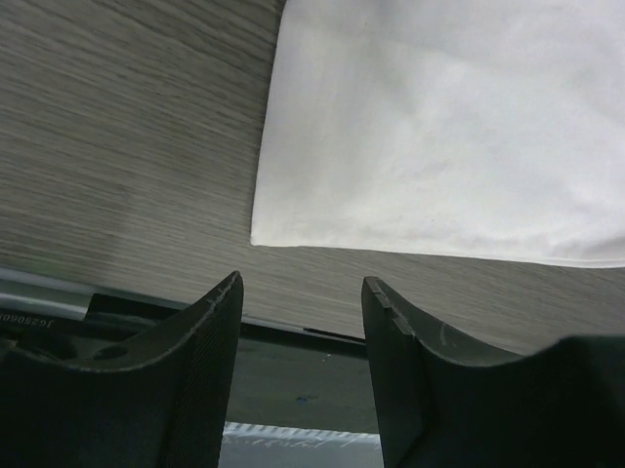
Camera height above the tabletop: 147 millimetres
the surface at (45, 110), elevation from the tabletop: 0 millimetres
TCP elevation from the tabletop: 45 millimetres
